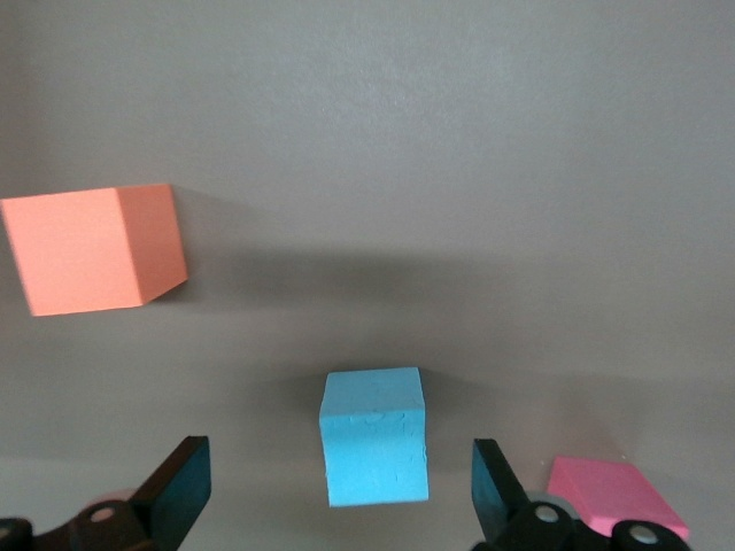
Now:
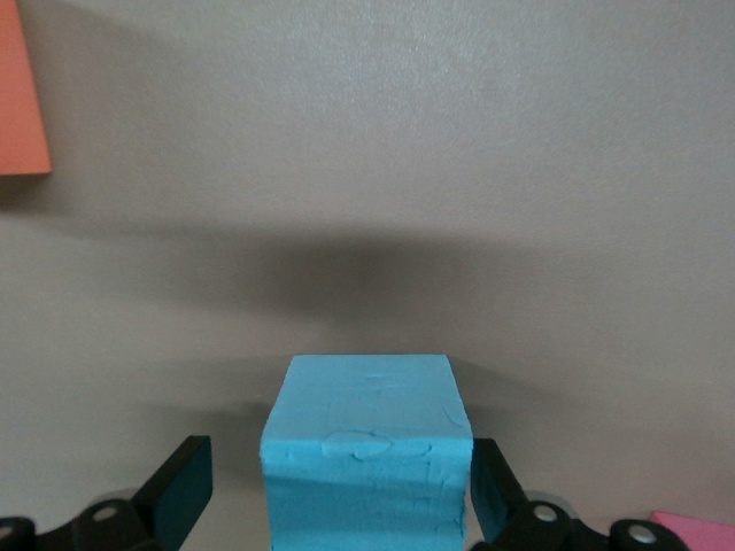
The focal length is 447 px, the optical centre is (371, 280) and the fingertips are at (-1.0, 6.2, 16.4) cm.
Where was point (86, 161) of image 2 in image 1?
[207, 271]
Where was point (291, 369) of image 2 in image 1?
[328, 381]
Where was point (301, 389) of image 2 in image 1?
[336, 391]
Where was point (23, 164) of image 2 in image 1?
[175, 279]
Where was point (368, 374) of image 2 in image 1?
[371, 381]
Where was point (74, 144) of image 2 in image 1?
[200, 263]
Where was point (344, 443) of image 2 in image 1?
[361, 416]
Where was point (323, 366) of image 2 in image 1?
[346, 378]
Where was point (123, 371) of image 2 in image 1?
[231, 389]
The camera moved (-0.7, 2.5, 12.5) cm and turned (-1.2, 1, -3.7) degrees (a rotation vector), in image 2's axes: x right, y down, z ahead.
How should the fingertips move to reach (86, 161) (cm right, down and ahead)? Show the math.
Same point in image 1: (207, 271)
Lens distortion: small
Without the rotation = (207, 271) rotated by (1.2, -1, 3.7) degrees = (199, 251)
Disparity in x = 199 - 86 = 113 px
Pixels from centre = 199 - 371 = -172 px
Depth = (focal length × move right - pixels from centre × move ahead) / disparity = (447 × (-0.7) - (-172) × 12.5) / 113 = (-312.9 - (-2150)) / 113 = 1837.1 / 113 = 16.3 cm
Right of the camera = (x - centre x) × depth / focal length = (86 - 371) × 16.3 / 447 = -10.4 cm
Down from the camera = (y - centre y) × depth / focal length = (161 - 280) × 16.3 / 447 = -4.3 cm
From the fingertips = (right, down, depth) - fingertips = (-10.4, -4.3, 16.3) - (-1.0, 6.2, 16.4) = (-9.4, -10.5, -0.1) cm
Between the fingers? no
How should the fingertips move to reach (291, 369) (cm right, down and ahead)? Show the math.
Same point in image 1: (328, 381)
Lens distortion: small
Without the rotation = (328, 381) rotated by (1.2, -1, 3.7) degrees = (314, 368)
Disparity in x = 314 - 291 = 23 px
Pixels from centre = 314 - 371 = -57 px
Depth = (focal length × move right - pixels from centre × move ahead) / disparity = (447 × (-0.7) - (-57) × 12.5) / 23 = (-312.9 - (-712.5)) / 23 = 399.6 / 23 = 17.4 cm
Right of the camera = (x - centre x) × depth / focal length = (291 - 371) × 17.4 / 447 = -3.1 cm
Down from the camera = (y - centre y) × depth / focal length = (369 - 280) × 17.4 / 447 = 3.5 cm
From the fingertips = (right, down, depth) - fingertips = (-3.1, 3.5, 17.4) - (-1.0, 6.2, 16.4) = (-2.1, -2.7, 1.0) cm
Between the fingers? no
